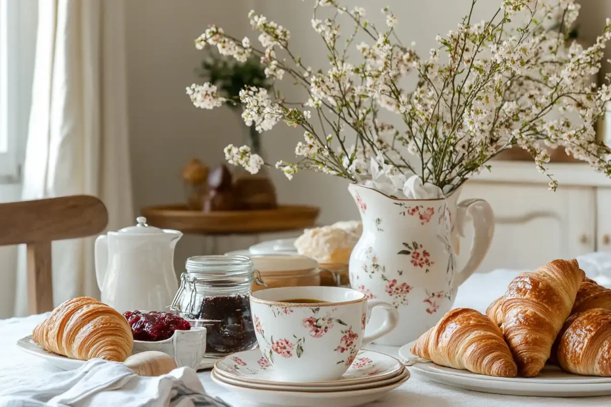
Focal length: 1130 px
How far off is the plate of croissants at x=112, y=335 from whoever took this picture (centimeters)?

100.5 cm.

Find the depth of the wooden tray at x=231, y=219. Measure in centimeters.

253.0 cm.

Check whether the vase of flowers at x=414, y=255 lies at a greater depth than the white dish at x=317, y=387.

Yes.

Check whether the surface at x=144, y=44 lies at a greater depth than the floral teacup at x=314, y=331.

Yes.

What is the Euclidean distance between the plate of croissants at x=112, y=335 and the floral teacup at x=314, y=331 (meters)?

0.183 m.

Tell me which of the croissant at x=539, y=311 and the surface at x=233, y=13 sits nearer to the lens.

The croissant at x=539, y=311.

